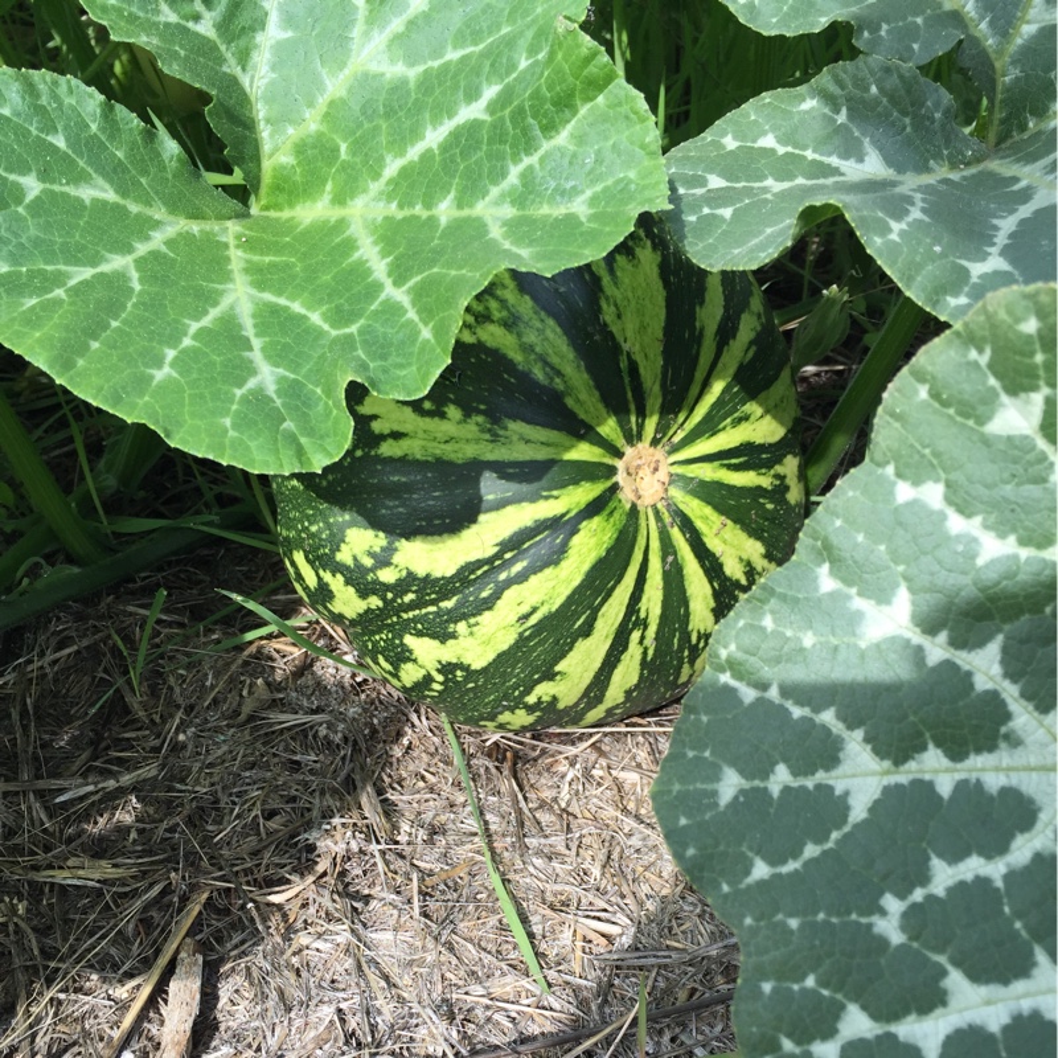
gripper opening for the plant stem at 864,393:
0.5 inches.
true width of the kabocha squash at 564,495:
7.6 inches.
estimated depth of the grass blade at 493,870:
27.4 inches.
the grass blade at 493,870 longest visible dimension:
4.5 inches.
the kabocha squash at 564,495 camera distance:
24.9 inches.
